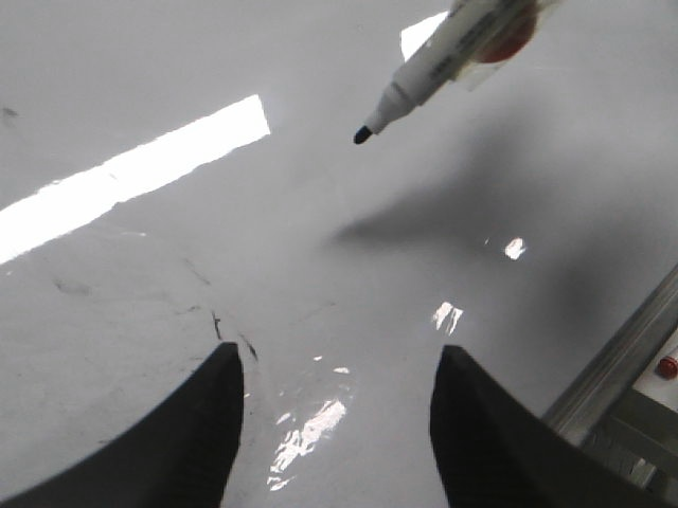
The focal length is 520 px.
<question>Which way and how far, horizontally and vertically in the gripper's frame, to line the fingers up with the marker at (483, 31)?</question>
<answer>right 5.0 centimetres; up 7.3 centimetres</answer>
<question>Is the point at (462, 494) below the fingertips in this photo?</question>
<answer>yes</answer>
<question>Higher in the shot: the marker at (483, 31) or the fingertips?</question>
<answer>the marker at (483, 31)</answer>
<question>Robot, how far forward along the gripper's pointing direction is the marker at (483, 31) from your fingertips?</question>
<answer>approx. 9.2 centimetres</answer>
